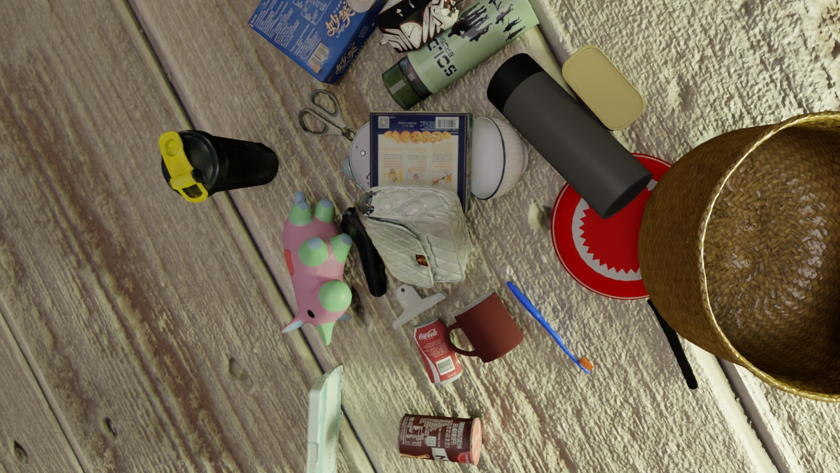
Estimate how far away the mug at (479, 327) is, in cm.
90.8
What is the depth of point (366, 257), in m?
0.935
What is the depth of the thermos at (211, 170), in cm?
90.9
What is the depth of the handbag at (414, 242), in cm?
86.0
